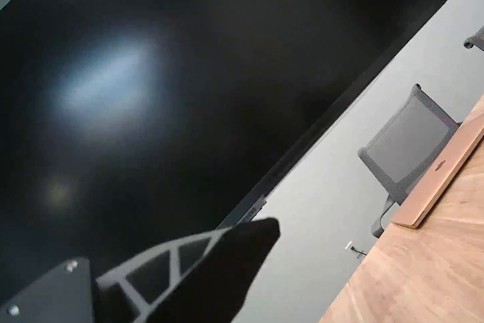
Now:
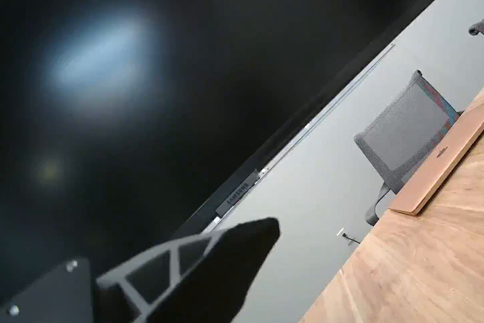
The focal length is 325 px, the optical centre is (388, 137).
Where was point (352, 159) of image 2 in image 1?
[357, 174]
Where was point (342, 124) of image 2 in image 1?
[346, 139]
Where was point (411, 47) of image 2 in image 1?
[410, 61]
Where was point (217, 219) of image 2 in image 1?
hidden
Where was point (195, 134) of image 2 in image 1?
[207, 165]
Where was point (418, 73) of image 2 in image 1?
[417, 86]
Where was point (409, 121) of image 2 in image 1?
[410, 133]
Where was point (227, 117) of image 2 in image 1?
[235, 147]
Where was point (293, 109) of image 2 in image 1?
[294, 138]
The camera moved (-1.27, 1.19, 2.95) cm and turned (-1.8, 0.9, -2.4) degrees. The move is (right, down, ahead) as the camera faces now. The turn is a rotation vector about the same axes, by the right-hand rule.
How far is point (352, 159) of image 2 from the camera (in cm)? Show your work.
Match in image 1: (357, 174)
Lens distortion: small
Corrected for the turn = (357, 174) rotated by (1.8, -0.9, 2.4) degrees = (351, 162)
Parallax in y = 162 − 159 = 3 px, too small to triangulate
Depth by eye ≈ 258.9 cm
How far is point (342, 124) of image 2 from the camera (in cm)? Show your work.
Match in image 1: (346, 139)
Lens distortion: small
Corrected for the turn = (346, 139) rotated by (1.8, -0.9, 2.4) degrees = (341, 127)
Parallax in y = 127 − 124 = 3 px, too small to triangulate
Depth by eye ≈ 260.8 cm
